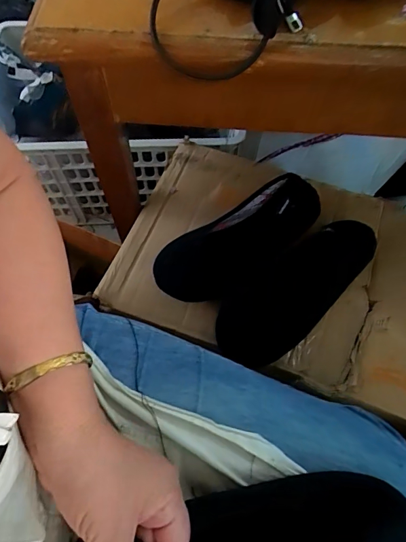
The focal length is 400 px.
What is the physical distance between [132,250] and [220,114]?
0.244 meters

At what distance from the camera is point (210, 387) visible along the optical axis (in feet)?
1.171

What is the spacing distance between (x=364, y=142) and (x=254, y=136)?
0.771ft

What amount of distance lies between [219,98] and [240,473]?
0.346m

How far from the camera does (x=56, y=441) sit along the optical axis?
24.6cm

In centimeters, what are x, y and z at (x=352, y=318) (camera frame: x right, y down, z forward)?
(20.6, 6.5, 55.0)

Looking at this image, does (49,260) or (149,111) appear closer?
(49,260)

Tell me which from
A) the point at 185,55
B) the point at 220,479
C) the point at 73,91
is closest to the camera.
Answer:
the point at 220,479

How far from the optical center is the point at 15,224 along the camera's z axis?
0.923 feet

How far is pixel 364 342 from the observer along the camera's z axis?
53.2 cm

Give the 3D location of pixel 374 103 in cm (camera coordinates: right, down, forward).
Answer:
(17.6, -17.2, 40.8)

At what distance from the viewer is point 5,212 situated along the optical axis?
0.279m

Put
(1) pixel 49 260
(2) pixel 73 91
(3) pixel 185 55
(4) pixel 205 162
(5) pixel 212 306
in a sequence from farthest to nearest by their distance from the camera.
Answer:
1. (4) pixel 205 162
2. (5) pixel 212 306
3. (2) pixel 73 91
4. (3) pixel 185 55
5. (1) pixel 49 260

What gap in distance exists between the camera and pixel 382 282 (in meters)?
0.585

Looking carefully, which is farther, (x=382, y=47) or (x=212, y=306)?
(x=212, y=306)

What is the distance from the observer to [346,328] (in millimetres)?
551

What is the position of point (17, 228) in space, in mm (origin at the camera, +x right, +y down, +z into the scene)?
(-131, -30, 281)

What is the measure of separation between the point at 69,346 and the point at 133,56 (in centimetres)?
26.5

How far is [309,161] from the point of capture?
0.903 m

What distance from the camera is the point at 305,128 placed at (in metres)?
0.459

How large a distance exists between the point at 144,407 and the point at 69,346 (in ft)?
0.324

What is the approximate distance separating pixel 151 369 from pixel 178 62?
284 mm
